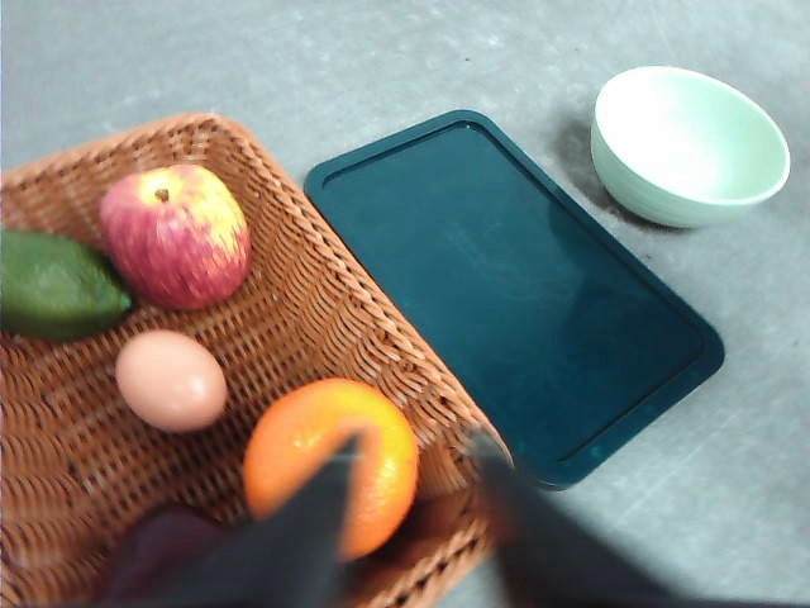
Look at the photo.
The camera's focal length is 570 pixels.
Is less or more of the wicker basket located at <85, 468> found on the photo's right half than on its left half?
less

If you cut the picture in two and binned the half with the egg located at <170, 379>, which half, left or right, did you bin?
left

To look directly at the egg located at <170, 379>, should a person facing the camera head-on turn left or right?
right

